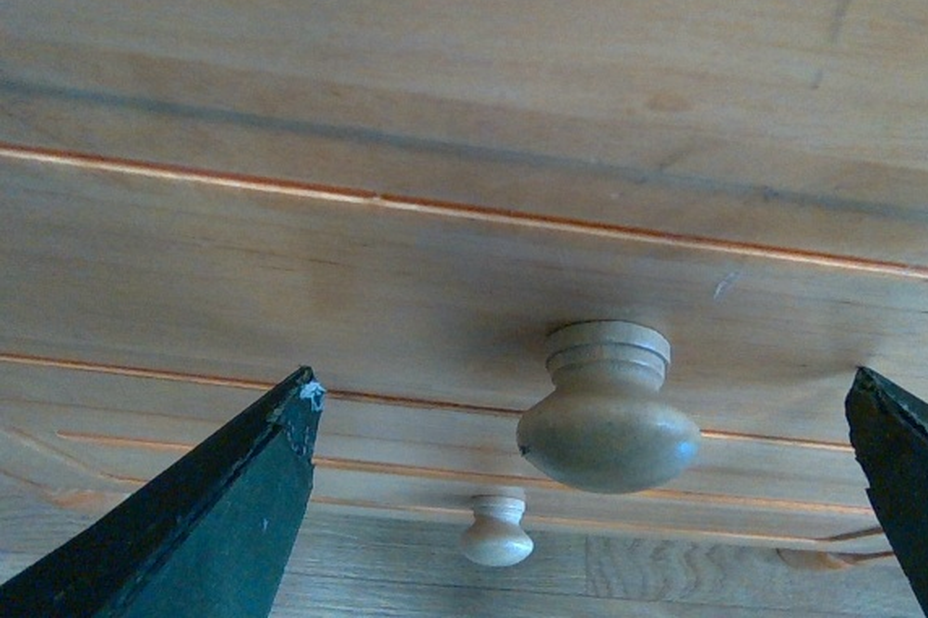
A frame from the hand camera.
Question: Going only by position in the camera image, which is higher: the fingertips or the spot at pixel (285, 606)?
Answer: The fingertips are higher in the camera image.

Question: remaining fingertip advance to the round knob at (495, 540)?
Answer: Depth-wise, along the approach, the round knob at (495, 540) lies in front of the fingers by 5.6 centimeters.

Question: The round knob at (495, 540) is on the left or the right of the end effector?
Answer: In the photo, the round knob at (495, 540) is found to the left of the gripper.

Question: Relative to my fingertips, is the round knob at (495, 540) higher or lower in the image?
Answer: The round knob at (495, 540) is lower in the image.

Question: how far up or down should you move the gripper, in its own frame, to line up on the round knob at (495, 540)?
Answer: The TCP, moving up or down in gripper coordinates to center on the round knob at (495, 540), needs to go 12.2 centimeters down.

